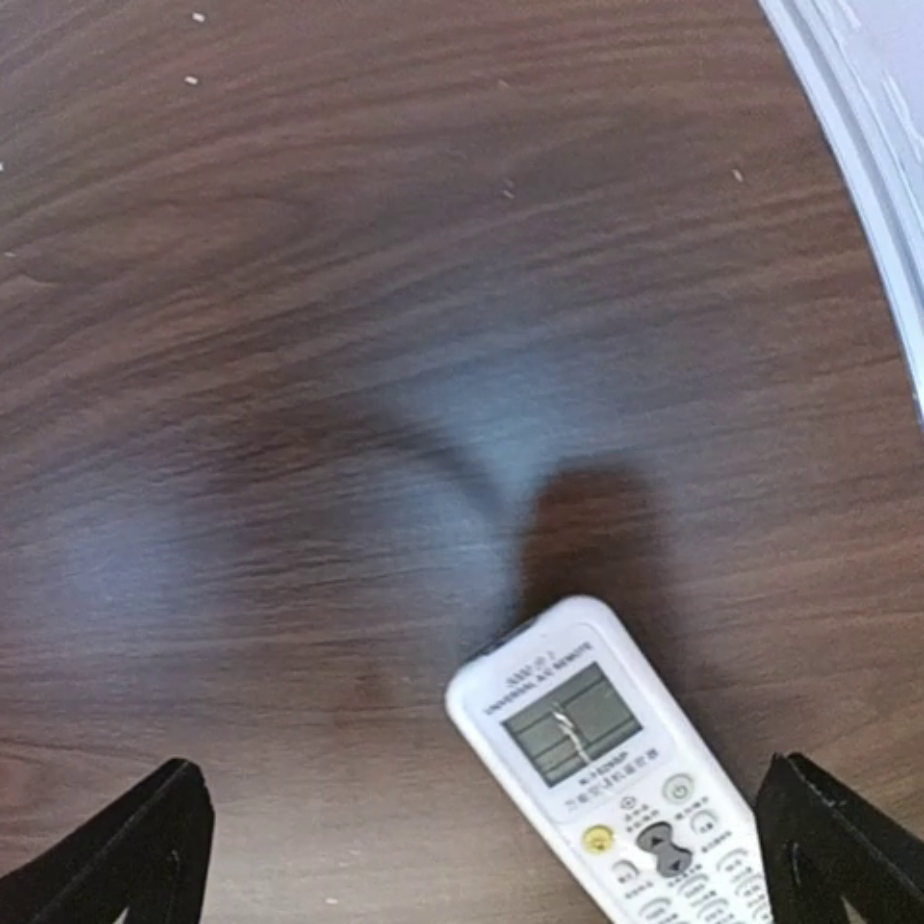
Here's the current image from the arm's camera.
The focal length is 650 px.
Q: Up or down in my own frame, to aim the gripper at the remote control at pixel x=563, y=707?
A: down
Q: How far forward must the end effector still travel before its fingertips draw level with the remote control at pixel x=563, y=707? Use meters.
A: 0.055 meters
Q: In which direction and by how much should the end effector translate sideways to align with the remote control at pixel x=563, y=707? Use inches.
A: 0.8 inches to the right
